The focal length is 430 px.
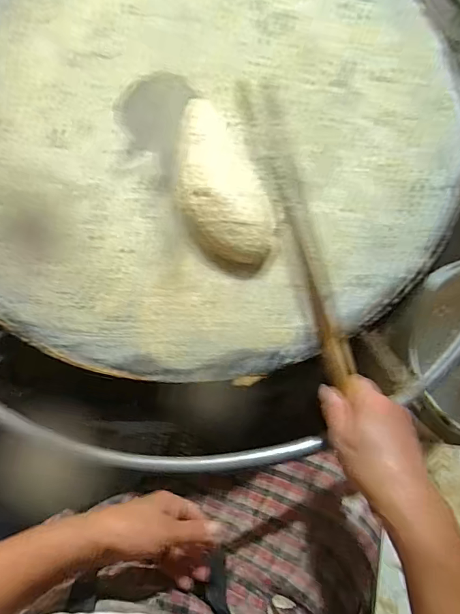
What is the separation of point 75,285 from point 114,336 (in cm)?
7.4

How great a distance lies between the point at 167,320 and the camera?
45.9 cm

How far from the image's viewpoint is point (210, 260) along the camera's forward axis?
473 mm

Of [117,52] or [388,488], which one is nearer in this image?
[388,488]

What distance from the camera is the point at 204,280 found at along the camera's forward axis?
1.544ft

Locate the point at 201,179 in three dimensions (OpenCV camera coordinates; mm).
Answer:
(-32, -126, 470)

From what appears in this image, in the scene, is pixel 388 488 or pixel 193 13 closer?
pixel 388 488

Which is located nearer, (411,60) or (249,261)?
(249,261)

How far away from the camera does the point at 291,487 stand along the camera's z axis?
511mm

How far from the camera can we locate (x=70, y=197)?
50.8 cm

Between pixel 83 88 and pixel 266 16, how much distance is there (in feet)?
0.792

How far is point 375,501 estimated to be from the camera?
1.065ft

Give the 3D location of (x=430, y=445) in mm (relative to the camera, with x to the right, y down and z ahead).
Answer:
(277, 196, 588)

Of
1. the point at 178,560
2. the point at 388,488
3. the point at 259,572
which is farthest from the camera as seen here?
the point at 259,572

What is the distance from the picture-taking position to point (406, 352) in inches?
25.57

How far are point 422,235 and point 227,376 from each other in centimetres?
26.1

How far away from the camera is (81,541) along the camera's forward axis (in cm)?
31.2

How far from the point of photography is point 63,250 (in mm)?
484

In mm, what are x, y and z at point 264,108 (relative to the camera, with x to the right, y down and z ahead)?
(36, -217, 539)

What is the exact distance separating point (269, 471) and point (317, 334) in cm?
20.5

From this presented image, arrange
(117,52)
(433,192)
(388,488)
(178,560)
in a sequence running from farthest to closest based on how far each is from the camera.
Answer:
(117,52) > (433,192) > (178,560) > (388,488)

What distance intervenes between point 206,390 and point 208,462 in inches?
29.09

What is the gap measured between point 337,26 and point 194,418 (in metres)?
0.909
